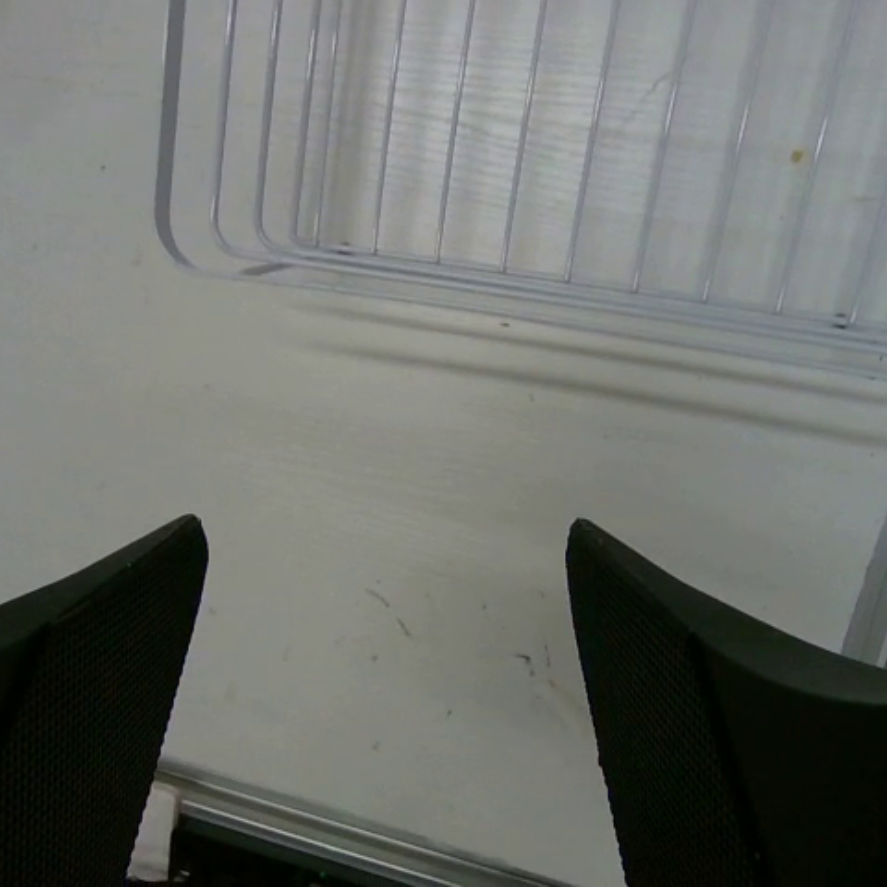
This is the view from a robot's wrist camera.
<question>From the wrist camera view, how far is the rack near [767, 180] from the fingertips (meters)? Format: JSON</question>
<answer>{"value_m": 0.273}</answer>
